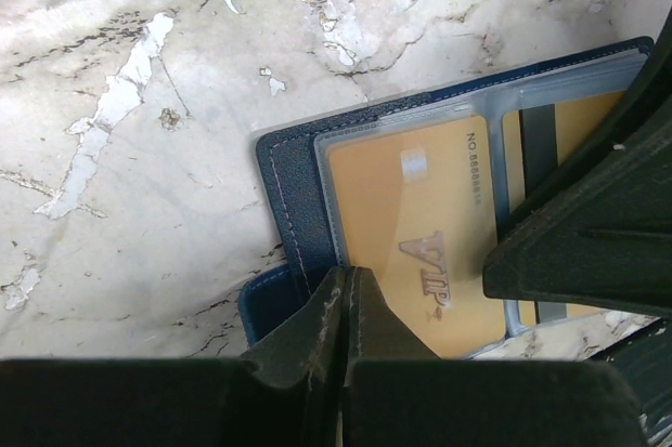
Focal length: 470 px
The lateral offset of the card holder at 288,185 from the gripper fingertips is 0.018 meters to the left.
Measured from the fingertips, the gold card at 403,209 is 0.028 meters away.
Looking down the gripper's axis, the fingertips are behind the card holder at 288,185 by 0.017 meters.
